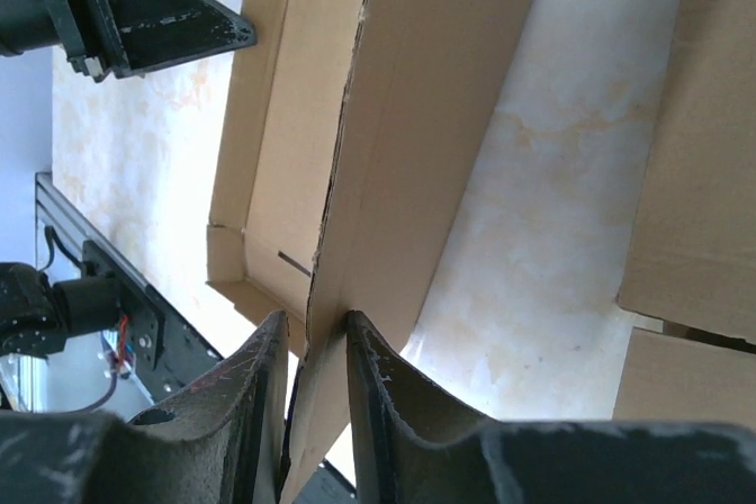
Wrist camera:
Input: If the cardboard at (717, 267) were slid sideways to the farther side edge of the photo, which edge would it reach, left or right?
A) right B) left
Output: B) left
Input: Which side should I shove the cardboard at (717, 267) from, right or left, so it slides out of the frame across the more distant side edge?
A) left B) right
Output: B) right
